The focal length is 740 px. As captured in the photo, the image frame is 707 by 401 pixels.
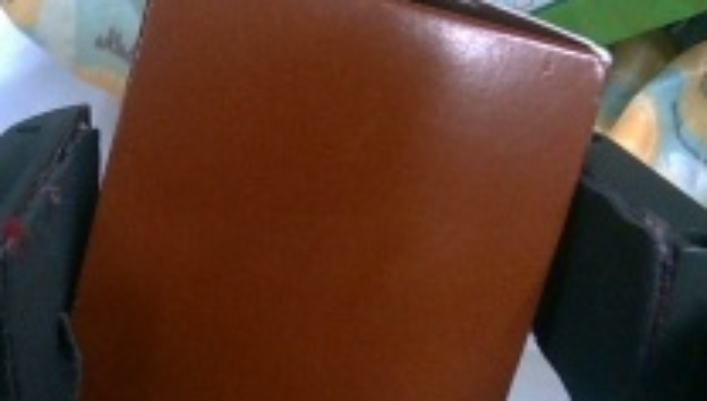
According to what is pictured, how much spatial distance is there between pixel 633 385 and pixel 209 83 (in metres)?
0.054

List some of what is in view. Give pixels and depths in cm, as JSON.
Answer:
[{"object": "glossy brown carton", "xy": [328, 246], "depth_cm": 8.1}]

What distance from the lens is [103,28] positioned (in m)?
0.171

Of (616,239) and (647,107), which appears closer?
(616,239)

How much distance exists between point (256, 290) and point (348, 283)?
10mm

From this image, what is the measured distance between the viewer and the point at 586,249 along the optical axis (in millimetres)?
89

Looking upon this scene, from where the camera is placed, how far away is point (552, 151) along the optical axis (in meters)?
0.084

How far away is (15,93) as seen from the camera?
0.249 meters

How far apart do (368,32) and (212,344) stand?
3.8 cm

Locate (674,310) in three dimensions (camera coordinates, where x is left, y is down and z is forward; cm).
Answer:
(-3.1, 1.0, 7.8)

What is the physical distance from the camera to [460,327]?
0.279ft

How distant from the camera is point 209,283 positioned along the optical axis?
81mm

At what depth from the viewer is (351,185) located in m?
0.080

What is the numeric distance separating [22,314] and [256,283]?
0.98 inches

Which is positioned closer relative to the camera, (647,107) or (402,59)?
(402,59)

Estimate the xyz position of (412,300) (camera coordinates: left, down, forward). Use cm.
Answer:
(-0.6, 1.1, 8.3)

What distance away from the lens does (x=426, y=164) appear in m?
0.080
